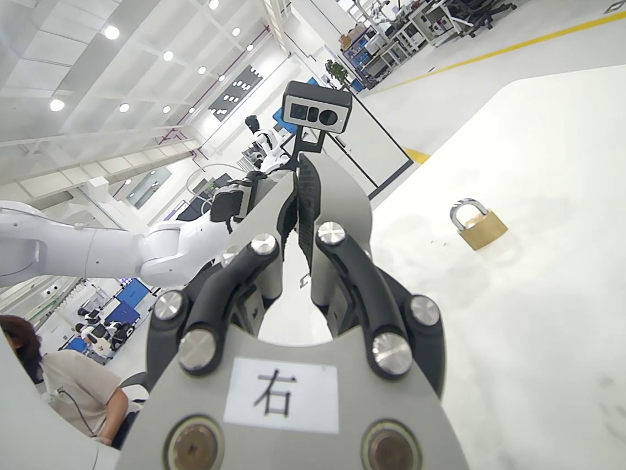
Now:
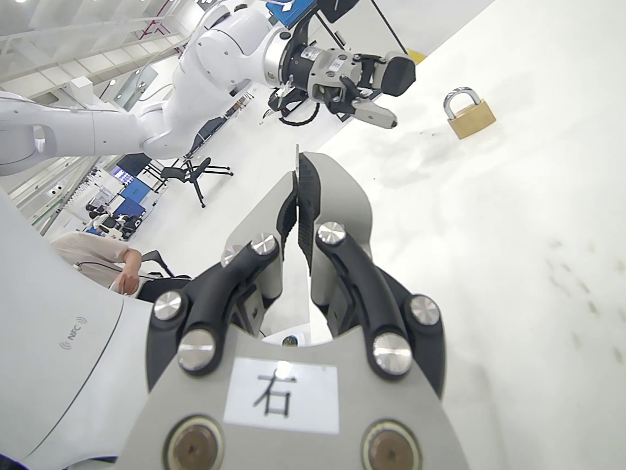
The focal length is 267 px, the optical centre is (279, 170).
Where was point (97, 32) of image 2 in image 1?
[121, 138]
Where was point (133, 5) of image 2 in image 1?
[157, 116]
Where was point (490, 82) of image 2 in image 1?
[493, 189]
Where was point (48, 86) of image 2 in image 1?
[66, 185]
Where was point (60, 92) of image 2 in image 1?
[76, 191]
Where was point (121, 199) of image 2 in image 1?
[116, 302]
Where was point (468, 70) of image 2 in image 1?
[468, 181]
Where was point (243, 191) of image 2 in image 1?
hidden
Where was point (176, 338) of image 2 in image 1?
on the gripper
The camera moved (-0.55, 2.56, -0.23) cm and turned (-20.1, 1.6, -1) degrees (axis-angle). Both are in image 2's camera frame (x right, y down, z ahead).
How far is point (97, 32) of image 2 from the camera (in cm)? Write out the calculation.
In image 1: (121, 138)
Lens distortion: too large to triangulate
Estimated depth ≈ 468.9 cm
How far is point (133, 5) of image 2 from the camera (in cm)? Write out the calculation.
In image 1: (157, 116)
Lens distortion: too large to triangulate
Estimated depth ≈ 497.1 cm
